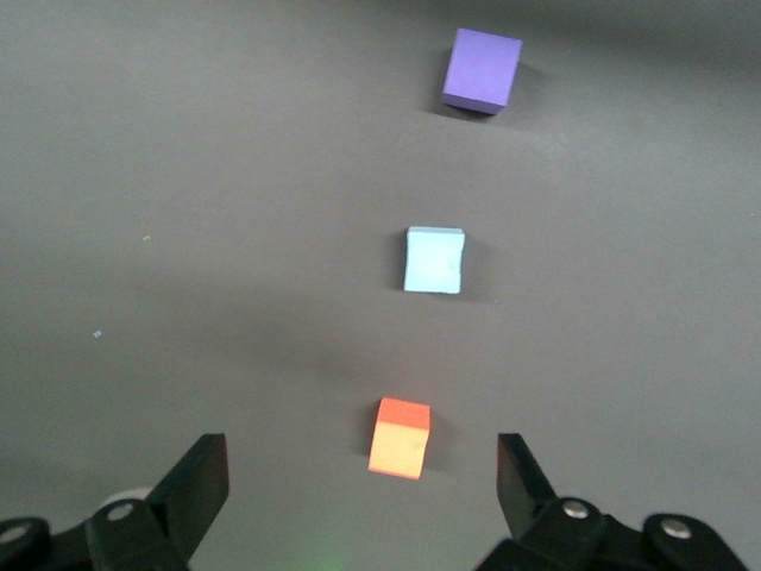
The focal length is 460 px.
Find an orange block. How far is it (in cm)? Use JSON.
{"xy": [400, 435], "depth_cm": 52.3}
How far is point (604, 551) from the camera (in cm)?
9.7
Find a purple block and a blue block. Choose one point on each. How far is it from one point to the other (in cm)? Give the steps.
Purple block: pixel (483, 70), depth: about 43.6 cm
Blue block: pixel (433, 258), depth: about 49.4 cm
Offset across the image: about 18.0 cm
Depth offset = 49.4 - 43.6 = 5.8 cm
Straight-line distance = sqrt(offset across the image^2 + depth offset^2) = sqrt(18.0^2 + 5.8^2) = 18.9 cm
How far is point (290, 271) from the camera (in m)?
0.56
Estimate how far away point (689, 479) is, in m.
0.57
